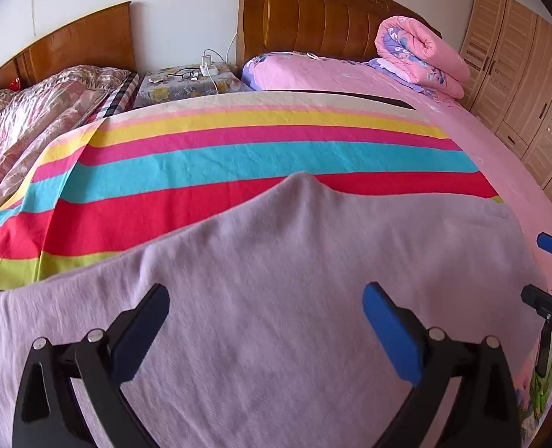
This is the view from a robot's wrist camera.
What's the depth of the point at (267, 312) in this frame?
Approximately 15.3 centimeters.
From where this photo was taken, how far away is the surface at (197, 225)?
I'd estimate 17.0 centimeters.
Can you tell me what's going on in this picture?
Black gripper fingers with blue pads reach over a lilac cloth and a brightly striped one spread on a bed, with another bed and a rolled pink floral quilt behind.
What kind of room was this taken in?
It was taken in a bedroom.
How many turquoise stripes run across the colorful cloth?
There is one turquoise stripe.
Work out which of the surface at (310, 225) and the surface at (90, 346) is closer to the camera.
The surface at (90, 346) is closer to the camera.
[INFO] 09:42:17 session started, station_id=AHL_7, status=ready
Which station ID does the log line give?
The station ID is AHL_7.
